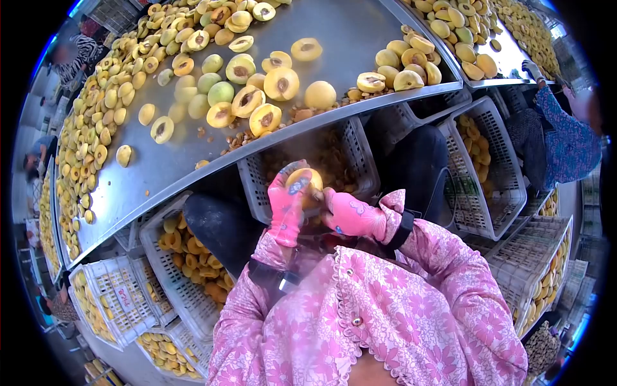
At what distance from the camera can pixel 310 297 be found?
24.3cm

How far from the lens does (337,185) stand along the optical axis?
70.9 cm

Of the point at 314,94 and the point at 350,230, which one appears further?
the point at 314,94

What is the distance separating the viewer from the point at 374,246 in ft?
1.16

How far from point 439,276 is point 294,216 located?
0.877 ft

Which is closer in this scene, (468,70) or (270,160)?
(468,70)

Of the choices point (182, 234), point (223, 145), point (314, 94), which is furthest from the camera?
point (182, 234)

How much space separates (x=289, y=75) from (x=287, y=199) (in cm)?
26.5

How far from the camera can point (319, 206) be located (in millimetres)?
357

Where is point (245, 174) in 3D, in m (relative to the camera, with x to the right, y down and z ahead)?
(-0.188, -0.056, 0.529)

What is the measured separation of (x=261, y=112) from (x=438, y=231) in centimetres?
38.0

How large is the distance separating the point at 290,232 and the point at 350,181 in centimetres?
45.9

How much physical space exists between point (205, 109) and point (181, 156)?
0.441 ft

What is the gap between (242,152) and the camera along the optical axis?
1.165 feet

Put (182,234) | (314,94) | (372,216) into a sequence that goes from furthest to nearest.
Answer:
1. (182,234)
2. (314,94)
3. (372,216)

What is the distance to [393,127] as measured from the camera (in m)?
0.71

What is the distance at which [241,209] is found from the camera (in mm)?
462

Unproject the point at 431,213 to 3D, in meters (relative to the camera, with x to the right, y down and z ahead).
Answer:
(0.231, 0.036, 0.334)

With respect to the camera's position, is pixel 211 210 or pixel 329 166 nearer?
pixel 211 210

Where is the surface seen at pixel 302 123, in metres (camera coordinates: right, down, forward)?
(-0.019, -0.131, 0.347)

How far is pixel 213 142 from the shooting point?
41.3 centimetres

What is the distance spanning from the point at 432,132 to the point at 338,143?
1.419 feet

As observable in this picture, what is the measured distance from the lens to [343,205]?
0.32 meters
